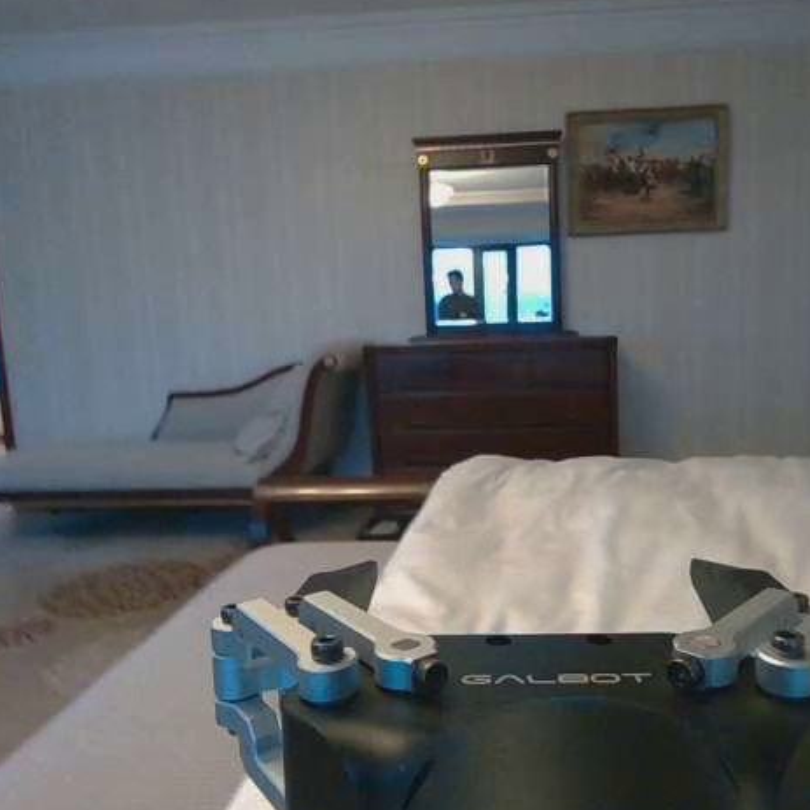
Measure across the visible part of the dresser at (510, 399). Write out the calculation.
Actual size: about 111.7 cm
Opposite edges: (371, 412), (614, 390)
Size in pixels = sqrt((614 - 371)^2 + (412 - 390)^2) = 244 px
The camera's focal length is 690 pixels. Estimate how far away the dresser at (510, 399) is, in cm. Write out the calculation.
Distance = focal length * actual size / size in pixels = 690 * 111.7 / 244 = 315.9 cm
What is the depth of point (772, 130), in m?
3.387
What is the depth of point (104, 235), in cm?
360.6
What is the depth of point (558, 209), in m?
3.474
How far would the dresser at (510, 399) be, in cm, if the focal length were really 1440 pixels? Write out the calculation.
Distance = focal length * actual size / size in pixels = 1440 * 111.7 / 244 = 659.2 cm
